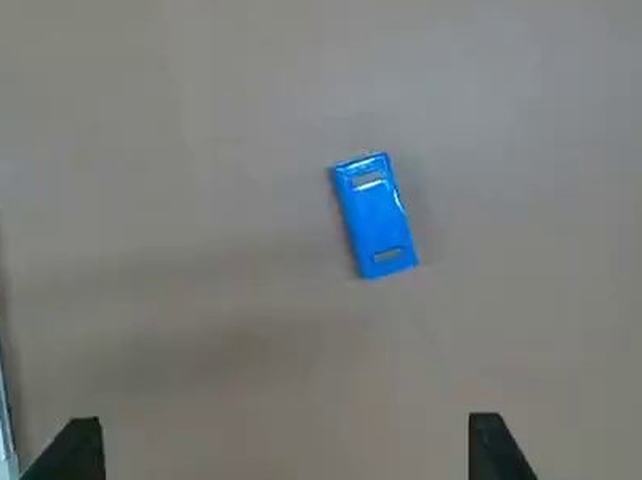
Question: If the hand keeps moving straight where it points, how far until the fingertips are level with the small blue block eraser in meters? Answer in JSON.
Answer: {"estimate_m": 0.410}

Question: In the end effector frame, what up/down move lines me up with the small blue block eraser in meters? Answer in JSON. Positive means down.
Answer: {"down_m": -0.025}

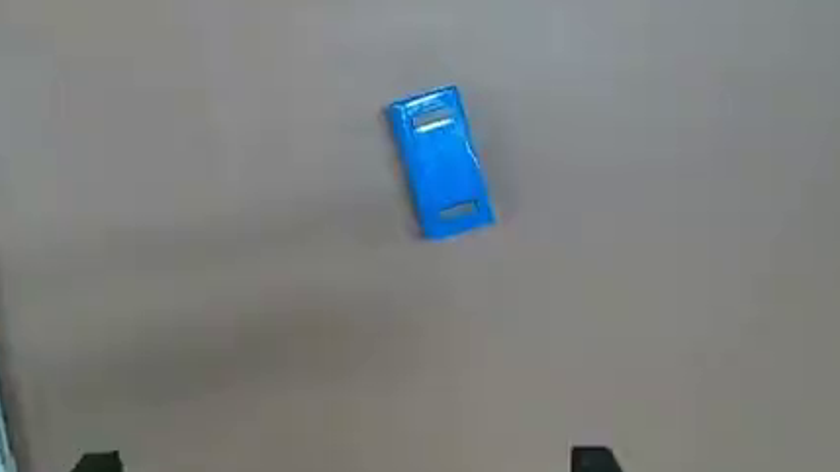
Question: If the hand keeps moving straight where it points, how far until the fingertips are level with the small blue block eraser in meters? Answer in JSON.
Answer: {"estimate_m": 0.415}

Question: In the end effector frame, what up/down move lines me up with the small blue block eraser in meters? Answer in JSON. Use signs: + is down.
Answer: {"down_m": -0.057}

